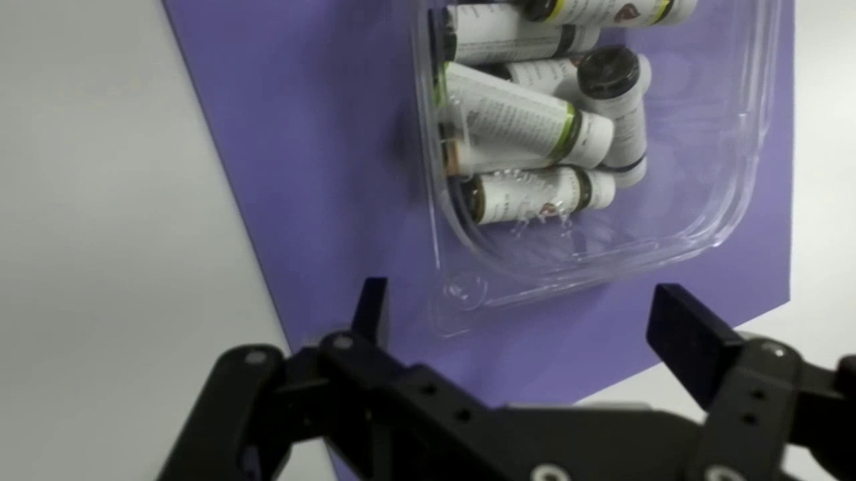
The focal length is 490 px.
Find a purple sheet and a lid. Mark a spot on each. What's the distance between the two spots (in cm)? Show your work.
Purple sheet: at (298, 64), depth: about 20.2 cm
Lid: at (607, 72), depth: about 19.4 cm
Offset in the image plane: about 12.4 cm
Depth offset = 20.2 - 19.4 = 0.8 cm
Straight-line distance = sqrt(offset in the image plane^2 + depth offset^2) = sqrt(12.4^2 + 0.8^2) = 12.4 cm
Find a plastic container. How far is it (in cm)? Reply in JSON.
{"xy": [509, 262], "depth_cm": 25.9}
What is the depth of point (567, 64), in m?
0.214
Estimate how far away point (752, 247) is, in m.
0.320
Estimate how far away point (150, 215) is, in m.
0.197
